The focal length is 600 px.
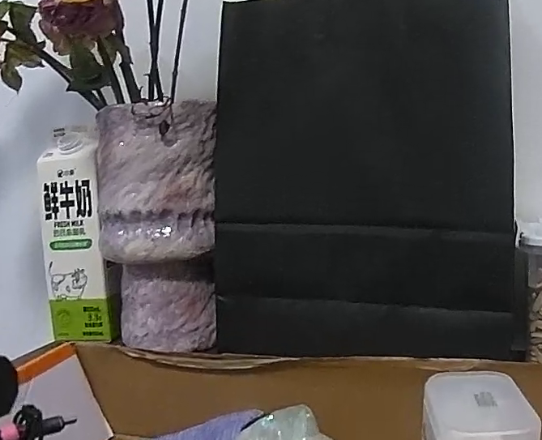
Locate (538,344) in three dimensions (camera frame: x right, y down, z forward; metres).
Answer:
(0.211, 0.095, 0.436)

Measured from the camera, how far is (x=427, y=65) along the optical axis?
0.447 meters

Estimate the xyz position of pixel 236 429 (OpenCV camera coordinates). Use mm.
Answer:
(-20, 111, 310)

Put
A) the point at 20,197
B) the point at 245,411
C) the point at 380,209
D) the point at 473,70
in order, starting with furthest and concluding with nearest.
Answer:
the point at 20,197 → the point at 380,209 → the point at 473,70 → the point at 245,411

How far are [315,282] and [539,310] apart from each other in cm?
18.3

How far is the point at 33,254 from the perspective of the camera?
0.782 m

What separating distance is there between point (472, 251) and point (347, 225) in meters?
0.103

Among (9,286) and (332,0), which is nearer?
(332,0)

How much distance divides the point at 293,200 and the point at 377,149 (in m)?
0.082

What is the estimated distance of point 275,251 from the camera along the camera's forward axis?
0.510 meters

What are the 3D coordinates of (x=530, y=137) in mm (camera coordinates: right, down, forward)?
(237, -83, 522)

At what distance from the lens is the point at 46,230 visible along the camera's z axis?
2.045 feet

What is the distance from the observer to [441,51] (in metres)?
0.440

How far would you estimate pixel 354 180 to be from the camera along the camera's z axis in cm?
48.1

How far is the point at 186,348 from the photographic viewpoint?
569 millimetres

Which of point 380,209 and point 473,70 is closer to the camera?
point 473,70

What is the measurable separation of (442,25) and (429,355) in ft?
0.856

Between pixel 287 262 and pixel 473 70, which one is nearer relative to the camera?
pixel 473 70

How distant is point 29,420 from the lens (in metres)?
0.241

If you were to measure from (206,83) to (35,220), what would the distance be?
314 mm

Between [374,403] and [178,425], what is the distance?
128 millimetres

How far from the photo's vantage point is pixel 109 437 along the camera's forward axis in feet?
1.231

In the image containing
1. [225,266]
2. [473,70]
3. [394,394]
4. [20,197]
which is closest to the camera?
[394,394]
